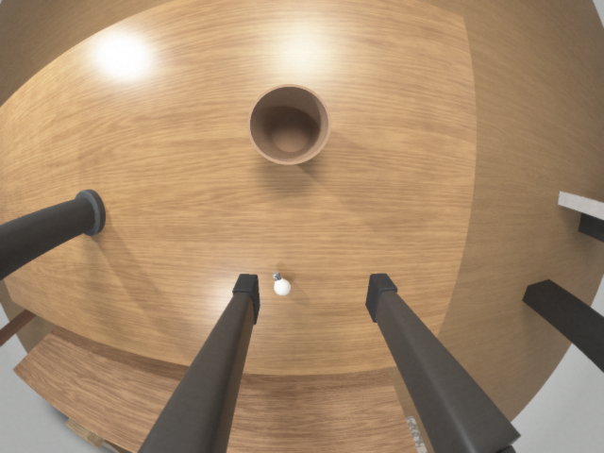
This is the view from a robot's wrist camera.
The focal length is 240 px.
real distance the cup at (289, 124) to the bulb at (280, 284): 235 mm.
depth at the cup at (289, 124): 306 mm.
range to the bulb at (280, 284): 353 mm.
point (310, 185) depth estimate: 334 mm.
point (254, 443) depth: 449 mm.
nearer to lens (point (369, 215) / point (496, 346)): Point (369, 215).
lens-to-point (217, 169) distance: 324 mm.
